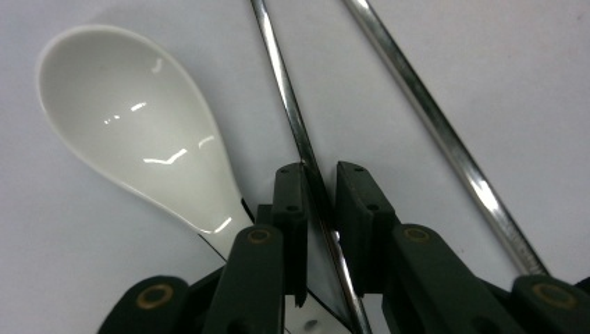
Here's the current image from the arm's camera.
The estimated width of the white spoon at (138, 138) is 3.8 cm.
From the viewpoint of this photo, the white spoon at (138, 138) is 8.8 cm away.
